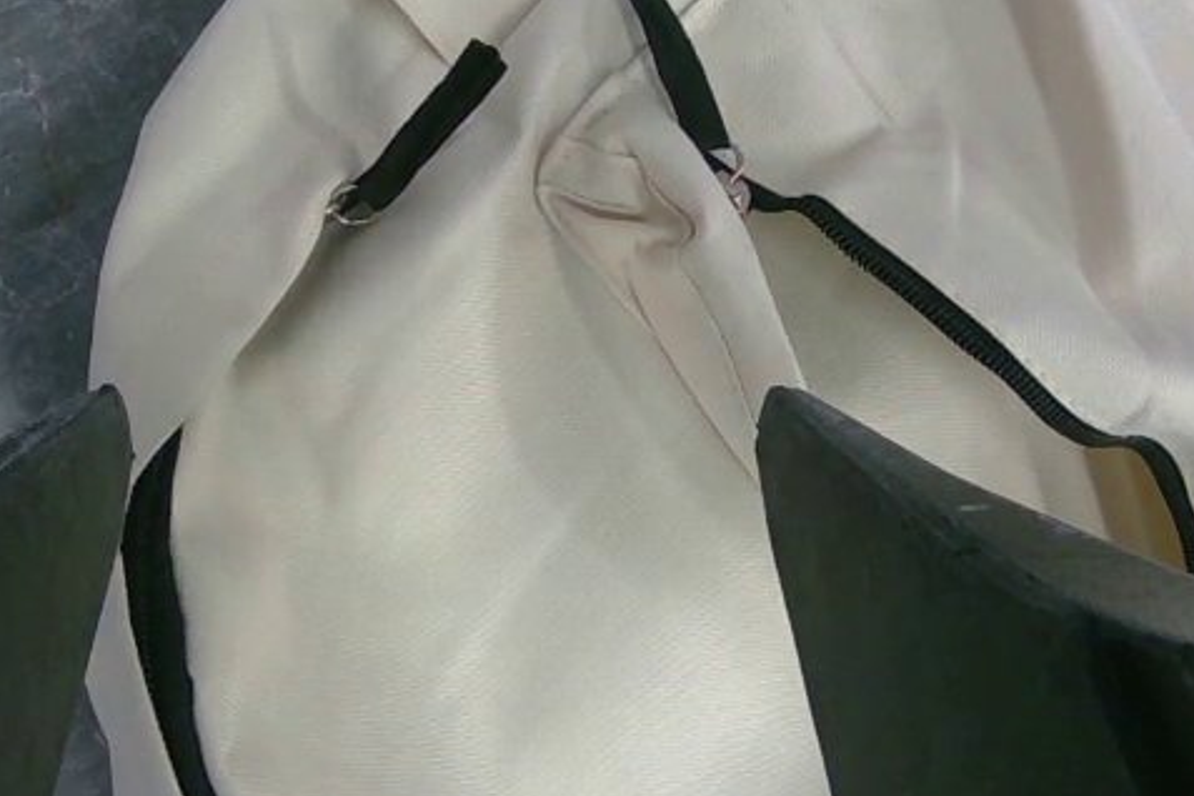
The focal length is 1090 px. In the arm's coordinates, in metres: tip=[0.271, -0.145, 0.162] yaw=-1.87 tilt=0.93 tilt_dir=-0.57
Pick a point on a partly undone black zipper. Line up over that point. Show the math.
Partly undone black zipper: at (679, 68)
Spot straight below the gripper: (300, 366)
Offset right in the picture ≈ 0.085 m
Offset up in the picture ≈ 0.068 m
Picture right, in the arm's axes = (cos(yaw), sin(yaw)) = (cos(-1.87), sin(-1.87)) = (-0.295, -0.956)
Picture up, in the arm's axes = (-sin(yaw), cos(yaw)) = (0.956, -0.295)
Move = offset right · picture right + offset up · picture up = 0.085 · (-0.295, -0.956) + 0.068 · (0.956, -0.295) = (0.040, -0.101) m
New position = tip + move = (0.271, -0.145) + (0.040, -0.101) = (0.311, -0.246) m
Distance to move = √(0.040² + (-0.101)²) = 0.109 m
Lined up before moving (within 0.02 m)? 0.109 ≥ 0.02, so no
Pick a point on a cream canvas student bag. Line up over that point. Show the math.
Cream canvas student bag: at (974, 143)
Spot straight below the gripper: (300, 366)
Offset right in the picture ≈ 0.170 m
Offset up in the picture ≈ 0.053 m
Picture right, in the arm's axes = (cos(yaw), sin(yaw)) = (cos(-1.87), sin(-1.87)) = (-0.295, -0.956)
Picture up, in the arm's axes = (-sin(yaw), cos(yaw)) = (0.956, -0.295)
Move = offset right · picture right + offset up · picture up = 0.170 · (-0.295, -0.956) + 0.053 · (0.956, -0.295) = (0.001, -0.178) m
New position = tip + move = (0.271, -0.145) + (0.001, -0.178) = (0.272, -0.323) m
Distance to move = √(0.001² + (-0.178)²) = 0.178 m
Lined up before moving (within 0.02 m)? 0.178 ≥ 0.02, so no
